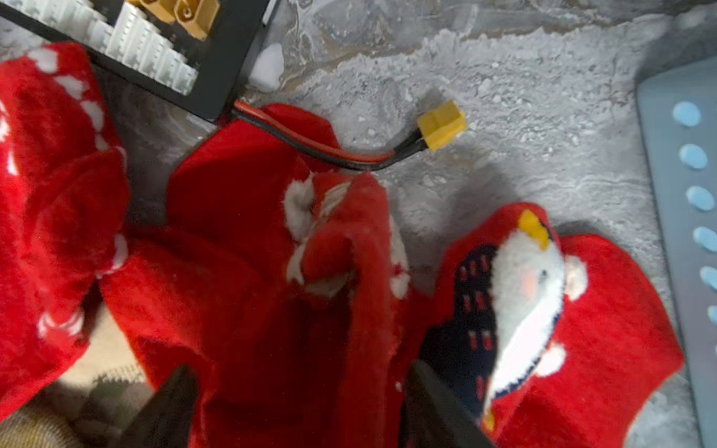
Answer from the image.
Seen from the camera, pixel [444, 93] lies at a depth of 15.7 cm.
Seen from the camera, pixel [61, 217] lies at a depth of 8.9 cm.
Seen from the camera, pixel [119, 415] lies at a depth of 14.6 cm.
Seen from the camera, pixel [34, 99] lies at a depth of 9.5 cm.
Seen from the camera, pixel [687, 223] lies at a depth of 16.2 cm.
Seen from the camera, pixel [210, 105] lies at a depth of 12.6 cm.
